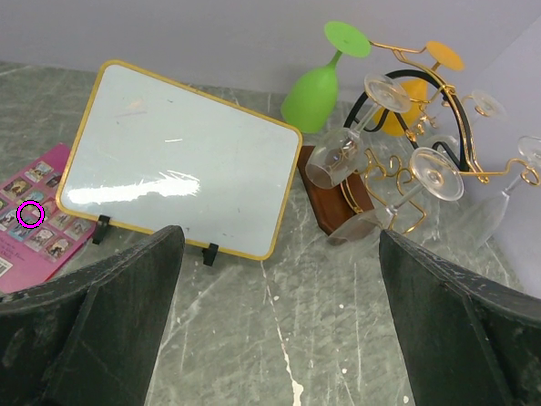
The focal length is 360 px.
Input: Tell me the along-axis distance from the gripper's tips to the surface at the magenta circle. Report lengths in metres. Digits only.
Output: 0.182
